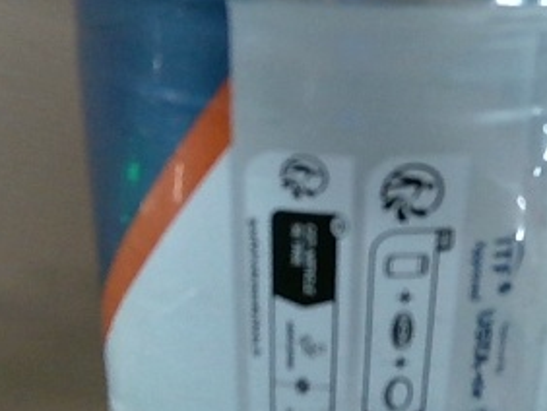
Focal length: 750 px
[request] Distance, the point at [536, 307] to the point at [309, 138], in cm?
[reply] 3.3 cm
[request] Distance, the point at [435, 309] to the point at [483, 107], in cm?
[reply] 2.2 cm
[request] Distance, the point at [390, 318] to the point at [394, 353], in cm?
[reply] 0.4 cm
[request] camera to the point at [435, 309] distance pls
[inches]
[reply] 3.1 in
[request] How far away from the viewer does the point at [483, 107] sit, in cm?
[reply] 7.1 cm
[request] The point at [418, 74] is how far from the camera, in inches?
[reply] 2.7 in
